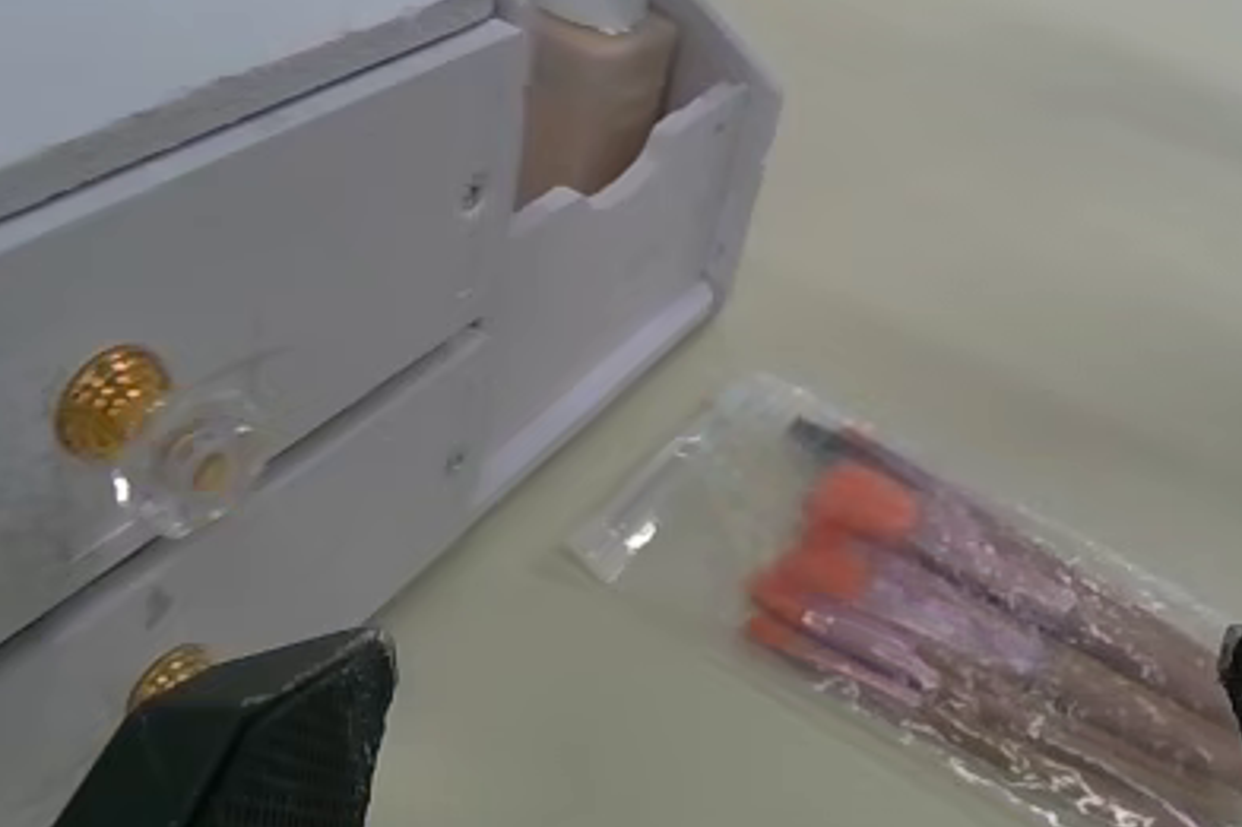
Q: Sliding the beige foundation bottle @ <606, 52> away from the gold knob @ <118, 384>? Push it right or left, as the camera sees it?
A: right
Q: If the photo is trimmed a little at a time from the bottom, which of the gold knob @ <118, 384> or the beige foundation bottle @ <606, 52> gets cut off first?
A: the gold knob
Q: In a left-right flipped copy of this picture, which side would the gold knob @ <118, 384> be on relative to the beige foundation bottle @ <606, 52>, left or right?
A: right
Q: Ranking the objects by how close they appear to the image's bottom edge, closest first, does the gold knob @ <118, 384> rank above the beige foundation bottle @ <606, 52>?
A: yes
